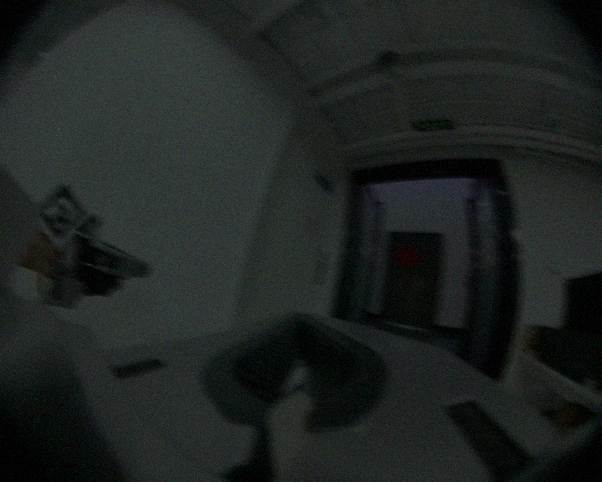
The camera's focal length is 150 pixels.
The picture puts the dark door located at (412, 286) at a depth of 326 centimetres.
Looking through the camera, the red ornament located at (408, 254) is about 351 centimetres away.
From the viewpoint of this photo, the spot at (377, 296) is 372 centimetres away.
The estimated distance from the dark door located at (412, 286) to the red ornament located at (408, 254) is 81 centimetres.
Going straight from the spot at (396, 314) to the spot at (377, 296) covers 67 centimetres.
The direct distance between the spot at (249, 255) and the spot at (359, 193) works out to 179 centimetres.
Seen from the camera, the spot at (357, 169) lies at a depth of 202 centimetres.
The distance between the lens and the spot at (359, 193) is 204 centimetres.
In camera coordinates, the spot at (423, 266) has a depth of 321 centimetres.
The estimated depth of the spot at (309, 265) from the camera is 136 centimetres.
